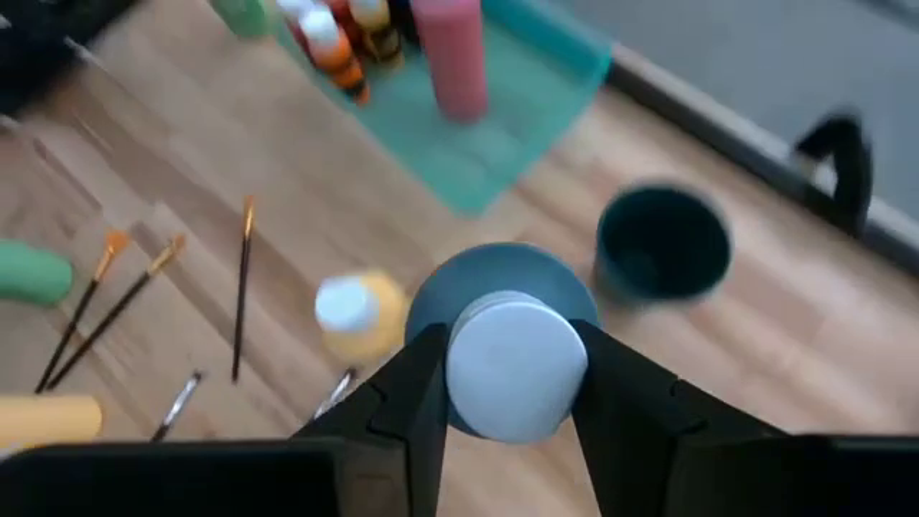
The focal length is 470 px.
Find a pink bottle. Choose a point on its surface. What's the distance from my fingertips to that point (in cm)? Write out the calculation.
Where the fingertips would meet: pixel (514, 337), depth ≈ 10.9 cm
Pink bottle: pixel (438, 28), depth ≈ 32.8 cm
Ahead = object depth - fingertip depth = 32.8 - 10.9 = 21.9 cm
Right of the fingertips ≈ -3.2 cm
Down from the fingertips ≈ -18.2 cm
Total distance = √(ahead² + right² + down²) = √(21.9² + (-3.2)² + (-18.2)²) = 28.7 cm
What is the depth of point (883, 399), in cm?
34.4
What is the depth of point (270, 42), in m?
0.49
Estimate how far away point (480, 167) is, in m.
0.43
